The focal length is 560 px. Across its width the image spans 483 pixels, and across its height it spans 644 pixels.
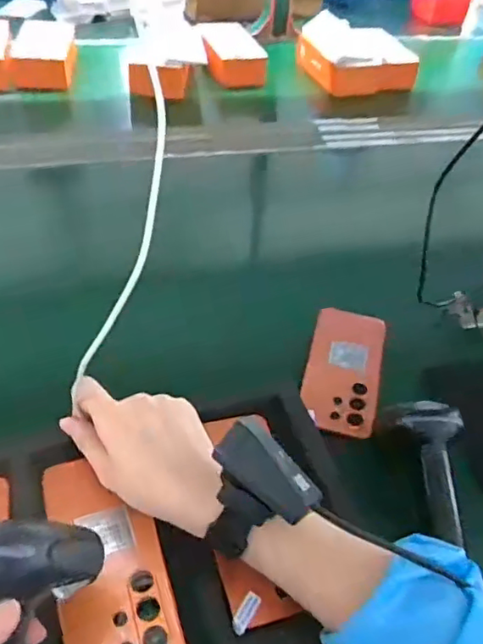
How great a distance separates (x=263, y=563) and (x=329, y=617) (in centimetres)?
5.2

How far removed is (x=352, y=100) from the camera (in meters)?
1.16

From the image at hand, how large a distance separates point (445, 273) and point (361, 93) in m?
0.39

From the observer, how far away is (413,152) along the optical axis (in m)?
1.25

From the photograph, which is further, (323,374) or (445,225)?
(445,225)

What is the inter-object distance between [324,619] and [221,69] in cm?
100.6

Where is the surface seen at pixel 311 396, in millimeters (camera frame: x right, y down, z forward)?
(72, 78, 575)

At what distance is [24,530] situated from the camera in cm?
32.7

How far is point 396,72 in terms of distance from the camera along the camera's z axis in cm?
109.9

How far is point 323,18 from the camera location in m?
1.19

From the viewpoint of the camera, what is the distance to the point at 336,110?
46.74 inches

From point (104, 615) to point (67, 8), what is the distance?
1338 millimetres

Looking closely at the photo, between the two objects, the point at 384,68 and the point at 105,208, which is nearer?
the point at 384,68

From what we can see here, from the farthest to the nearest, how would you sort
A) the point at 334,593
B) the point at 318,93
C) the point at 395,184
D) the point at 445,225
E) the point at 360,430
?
1. the point at 395,184
2. the point at 318,93
3. the point at 445,225
4. the point at 360,430
5. the point at 334,593

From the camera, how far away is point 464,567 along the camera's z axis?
375mm

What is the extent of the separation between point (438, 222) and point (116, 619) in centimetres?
87.0

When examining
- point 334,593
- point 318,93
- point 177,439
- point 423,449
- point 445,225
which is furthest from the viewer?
point 318,93

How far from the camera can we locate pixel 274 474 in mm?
342

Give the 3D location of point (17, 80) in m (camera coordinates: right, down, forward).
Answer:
(-0.399, -0.427, 1.035)

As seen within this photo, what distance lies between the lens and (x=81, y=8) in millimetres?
1306

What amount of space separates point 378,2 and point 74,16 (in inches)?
30.05

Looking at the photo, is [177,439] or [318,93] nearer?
[177,439]

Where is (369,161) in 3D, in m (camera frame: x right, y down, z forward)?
(0.302, -0.375, 1.360)
